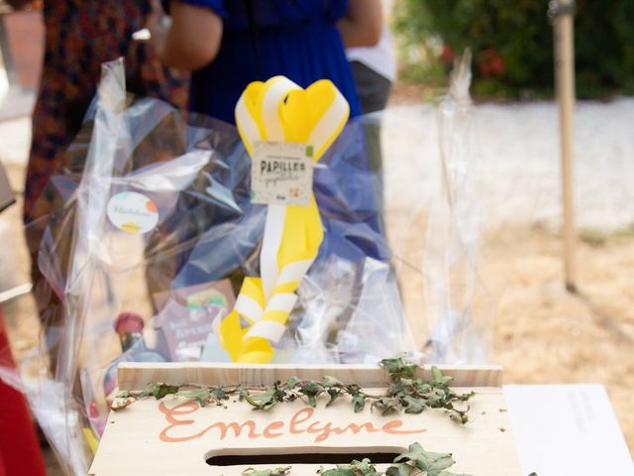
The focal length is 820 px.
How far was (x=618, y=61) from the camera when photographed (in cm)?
509

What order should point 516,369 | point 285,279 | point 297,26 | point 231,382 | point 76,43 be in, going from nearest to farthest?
1. point 231,382
2. point 285,279
3. point 297,26
4. point 76,43
5. point 516,369

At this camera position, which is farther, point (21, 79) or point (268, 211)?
point (21, 79)

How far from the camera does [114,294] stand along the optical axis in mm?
1140

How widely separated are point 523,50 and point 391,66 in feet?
9.95

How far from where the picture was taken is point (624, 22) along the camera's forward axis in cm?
489

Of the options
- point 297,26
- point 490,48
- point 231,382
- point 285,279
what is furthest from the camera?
point 490,48

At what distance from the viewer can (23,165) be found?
446 cm

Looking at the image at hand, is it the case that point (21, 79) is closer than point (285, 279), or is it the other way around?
point (285, 279)

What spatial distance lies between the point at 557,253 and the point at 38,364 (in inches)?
99.1

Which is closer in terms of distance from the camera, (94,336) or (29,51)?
(94,336)

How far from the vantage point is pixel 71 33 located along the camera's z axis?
190cm

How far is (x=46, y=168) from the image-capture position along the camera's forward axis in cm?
195

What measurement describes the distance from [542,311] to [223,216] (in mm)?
1909

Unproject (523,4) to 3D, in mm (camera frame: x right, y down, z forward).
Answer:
(1242, -1403, 4941)

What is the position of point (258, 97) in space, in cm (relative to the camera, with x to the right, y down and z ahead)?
(-8, -18, 108)

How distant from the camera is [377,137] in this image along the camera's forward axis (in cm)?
129

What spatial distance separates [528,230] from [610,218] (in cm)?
40

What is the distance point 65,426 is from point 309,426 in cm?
38

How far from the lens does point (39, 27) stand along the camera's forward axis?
5.35 meters

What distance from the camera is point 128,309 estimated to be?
1156 millimetres

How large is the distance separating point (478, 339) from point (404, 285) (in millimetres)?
195

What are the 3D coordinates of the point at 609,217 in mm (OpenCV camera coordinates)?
(1265, -88, 3551)
